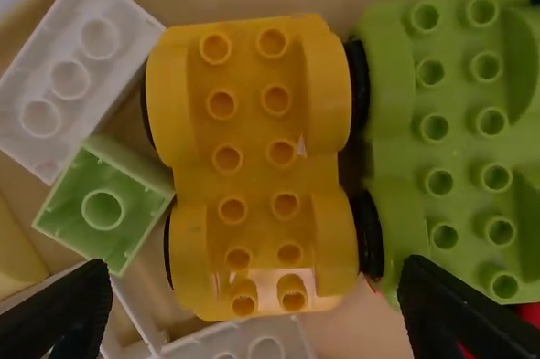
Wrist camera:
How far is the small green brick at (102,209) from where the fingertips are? That's about 55 mm.
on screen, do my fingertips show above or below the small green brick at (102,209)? The fingertips appear below the small green brick at (102,209) in the shot.
